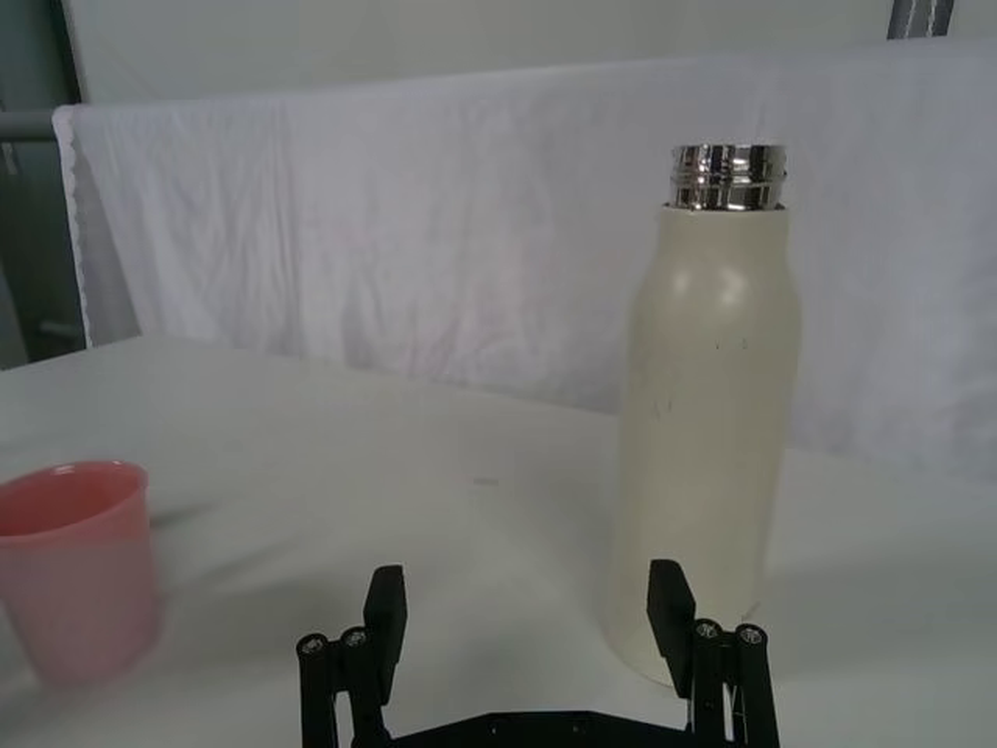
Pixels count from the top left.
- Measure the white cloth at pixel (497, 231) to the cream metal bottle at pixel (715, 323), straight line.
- 44.7cm
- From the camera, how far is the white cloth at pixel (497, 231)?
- 63.6cm
